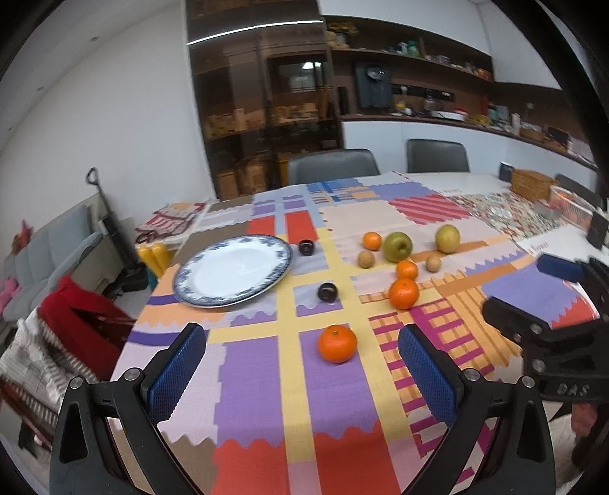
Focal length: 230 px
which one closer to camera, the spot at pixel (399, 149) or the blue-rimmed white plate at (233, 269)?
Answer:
blue-rimmed white plate at (233, 269)
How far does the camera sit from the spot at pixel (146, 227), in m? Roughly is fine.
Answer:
1.3
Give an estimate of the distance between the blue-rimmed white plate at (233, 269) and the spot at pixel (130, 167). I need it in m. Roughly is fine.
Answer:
1.8
